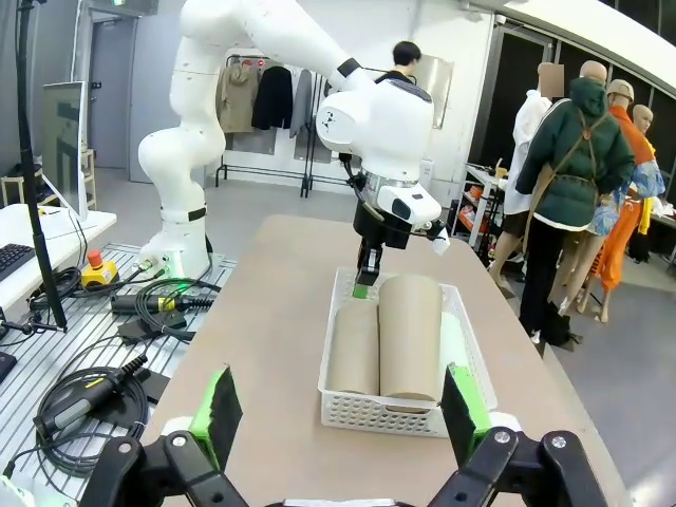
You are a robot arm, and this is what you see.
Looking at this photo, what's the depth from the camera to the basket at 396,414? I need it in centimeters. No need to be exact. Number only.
42
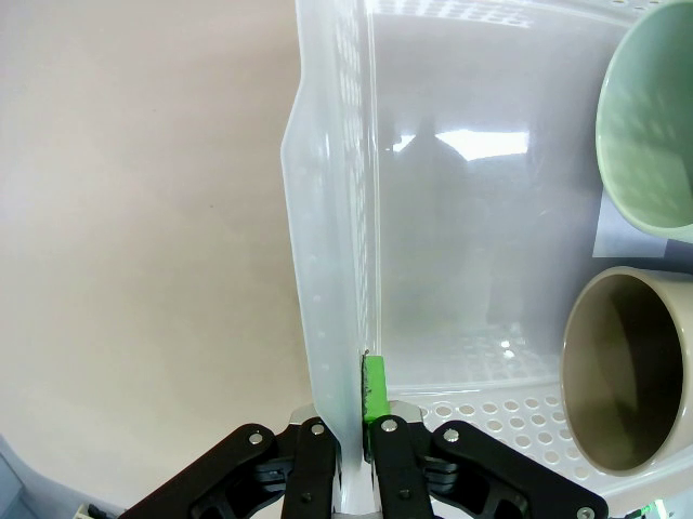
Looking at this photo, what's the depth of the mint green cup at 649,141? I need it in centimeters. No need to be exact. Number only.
14
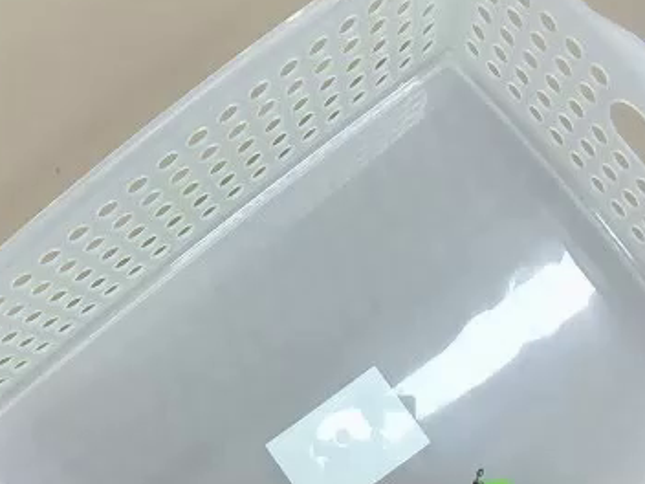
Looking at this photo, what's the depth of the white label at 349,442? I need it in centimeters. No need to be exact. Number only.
24
